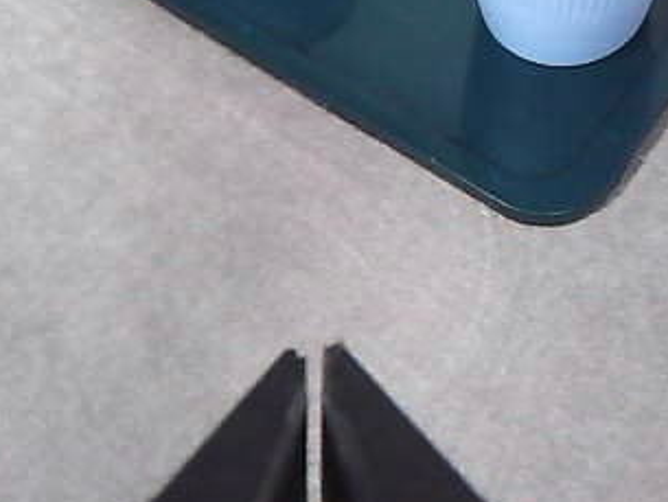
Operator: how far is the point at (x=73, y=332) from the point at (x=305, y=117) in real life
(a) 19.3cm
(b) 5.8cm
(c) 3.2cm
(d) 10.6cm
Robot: d
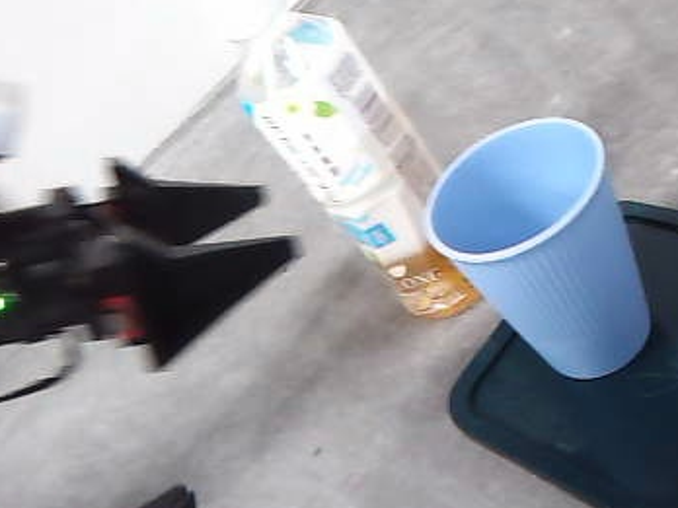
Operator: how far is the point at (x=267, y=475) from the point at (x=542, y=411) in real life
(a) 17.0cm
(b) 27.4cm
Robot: a
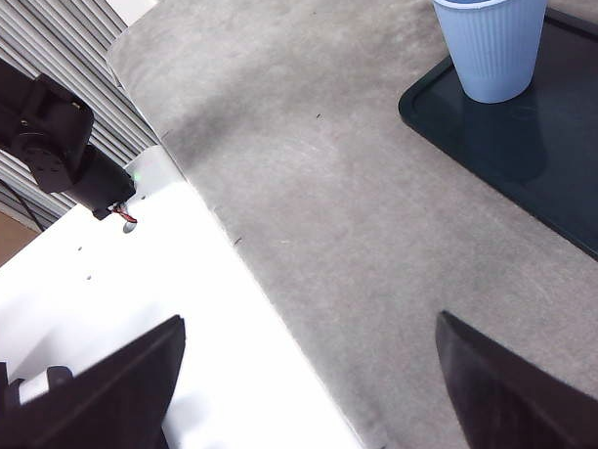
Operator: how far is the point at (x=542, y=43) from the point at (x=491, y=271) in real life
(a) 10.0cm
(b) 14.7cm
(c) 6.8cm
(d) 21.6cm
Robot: d
